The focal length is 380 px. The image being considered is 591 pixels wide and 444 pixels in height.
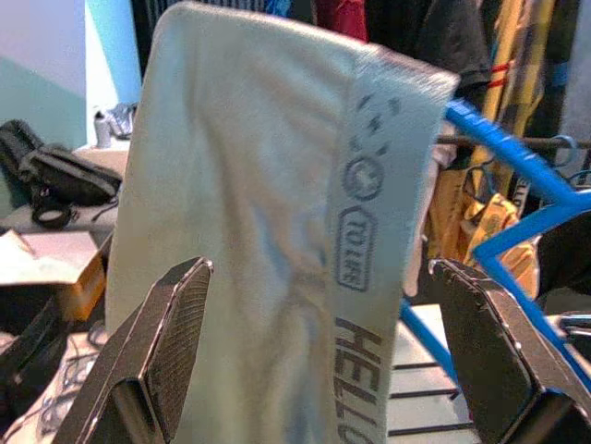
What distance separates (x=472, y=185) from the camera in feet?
2.54

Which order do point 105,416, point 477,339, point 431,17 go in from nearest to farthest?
point 105,416 < point 477,339 < point 431,17

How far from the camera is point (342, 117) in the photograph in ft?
0.39

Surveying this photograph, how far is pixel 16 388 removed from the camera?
0.92m

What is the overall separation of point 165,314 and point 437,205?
82.8 centimetres

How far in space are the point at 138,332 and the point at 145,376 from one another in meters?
0.01

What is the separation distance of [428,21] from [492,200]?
358 mm

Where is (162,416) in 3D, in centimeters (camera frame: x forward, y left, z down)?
(7.3, 2.6, 3.9)

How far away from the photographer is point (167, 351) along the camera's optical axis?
0.249 ft

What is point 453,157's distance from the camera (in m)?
0.81

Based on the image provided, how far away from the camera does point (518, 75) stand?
761 mm

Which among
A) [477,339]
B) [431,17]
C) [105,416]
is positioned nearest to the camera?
[105,416]

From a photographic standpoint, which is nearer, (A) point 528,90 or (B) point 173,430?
(B) point 173,430

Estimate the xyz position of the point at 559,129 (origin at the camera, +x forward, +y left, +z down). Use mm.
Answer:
(814, -578, -200)

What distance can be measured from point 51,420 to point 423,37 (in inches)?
48.69

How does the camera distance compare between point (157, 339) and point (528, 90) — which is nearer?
point (157, 339)

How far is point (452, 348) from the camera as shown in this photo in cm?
9.5

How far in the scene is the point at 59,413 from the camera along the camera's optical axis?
0.95m

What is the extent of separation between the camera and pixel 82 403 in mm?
62

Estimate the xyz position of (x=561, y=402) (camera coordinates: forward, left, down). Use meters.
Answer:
(0.063, -0.045, 0.031)

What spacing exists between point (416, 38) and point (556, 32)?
0.31 meters

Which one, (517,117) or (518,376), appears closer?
(518,376)
